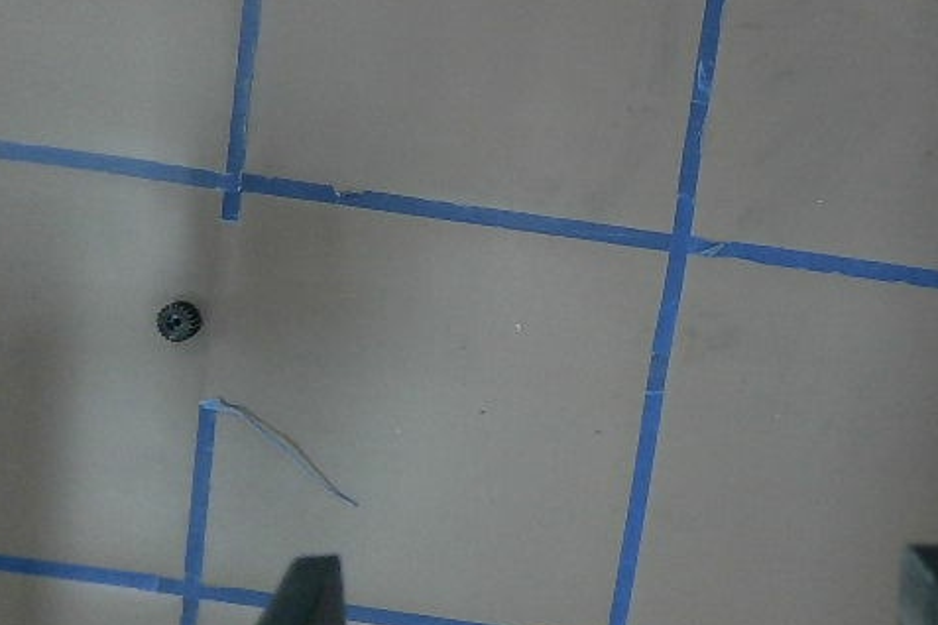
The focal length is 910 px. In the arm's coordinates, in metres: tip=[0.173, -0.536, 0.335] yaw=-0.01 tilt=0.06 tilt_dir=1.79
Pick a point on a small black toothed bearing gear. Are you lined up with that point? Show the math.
Small black toothed bearing gear: pixel (179, 321)
Going straight down, the gripper lands at: (581, 313)
Gap right in the image ≈ -0.222 m
Gap up in the image ≈ 0.000 m
Image right, in the arm's axes = (cos(yaw), sin(yaw)) = (cos(-0.01), sin(-0.01)) = (1.000, -0.010)
Image up, in the arm's axes = (-sin(yaw), cos(yaw)) = (0.010, 1.000)
Move = gap right × image right + gap up × image up = -0.222 × (1.000, -0.010) + 0.000 × (0.010, 1.000) = (-0.222, 0.002) m
Target = tip + move = (0.173, -0.536) + (-0.222, 0.002) = (-0.049, -0.534) m
Distance to move = √((-0.222)² + 0.002²) = 0.222 m
Lined up (within 0.02 m)? 0.222 ≥ 0.02, so no
